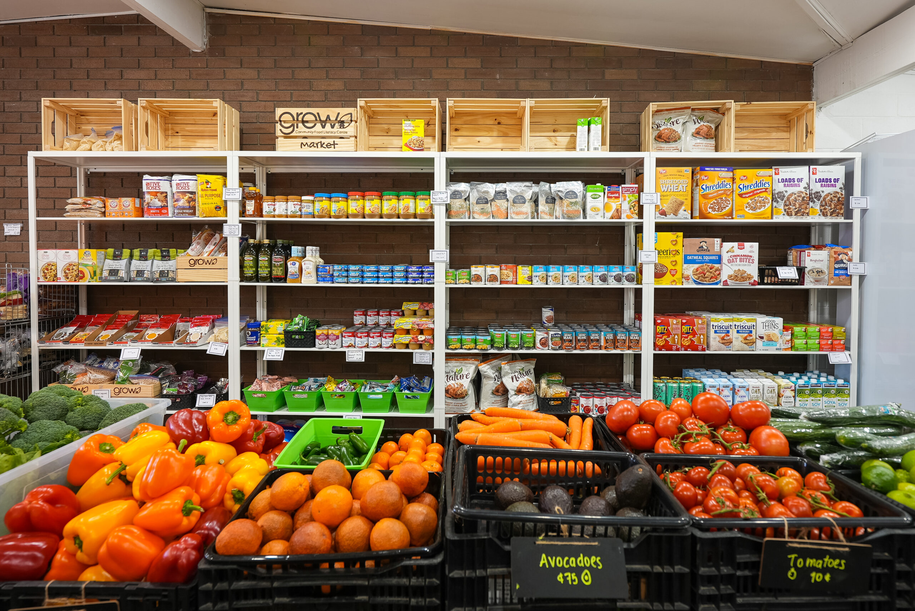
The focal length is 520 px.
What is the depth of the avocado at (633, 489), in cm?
130.1
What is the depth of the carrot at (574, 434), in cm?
194.4
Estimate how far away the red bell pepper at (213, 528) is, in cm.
139.2
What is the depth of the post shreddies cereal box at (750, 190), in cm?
360.7
